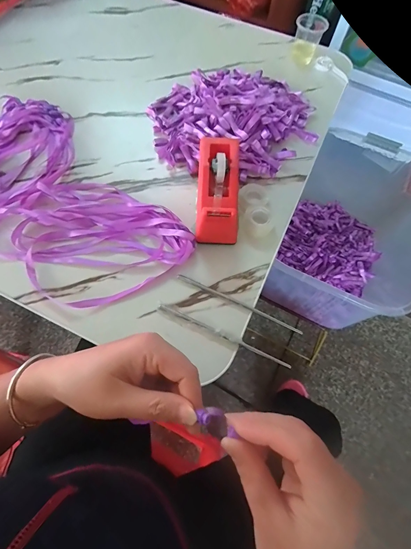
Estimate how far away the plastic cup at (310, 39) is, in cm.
58.5
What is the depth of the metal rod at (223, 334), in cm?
35.2
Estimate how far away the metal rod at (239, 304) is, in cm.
37.6
